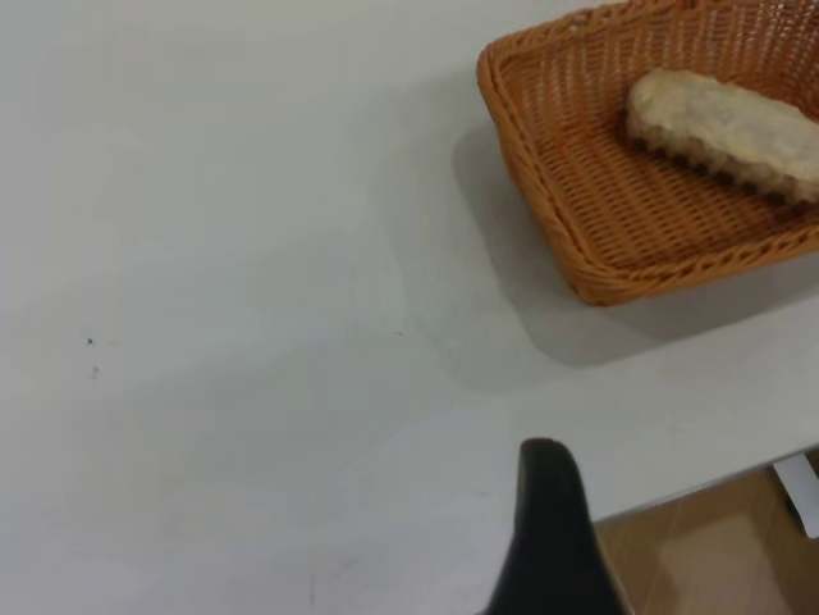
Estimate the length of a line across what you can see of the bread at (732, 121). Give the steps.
Actual size: about 6.2 cm
Edges: (713, 174), (744, 88)
Apparent size = sqrt((744 - 713)^2 + (174 - 88)^2) = 91 px
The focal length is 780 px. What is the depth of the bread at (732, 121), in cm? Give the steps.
Depth = focal length * actual size / apparent size = 780 * 6.2 / 91 = 53.1 cm
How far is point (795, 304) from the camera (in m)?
0.528
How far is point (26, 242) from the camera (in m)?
0.522
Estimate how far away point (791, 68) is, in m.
0.592
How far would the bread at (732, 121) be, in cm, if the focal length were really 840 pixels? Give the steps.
Depth = focal length * actual size / apparent size = 840 * 6.2 / 91 = 57.2 cm
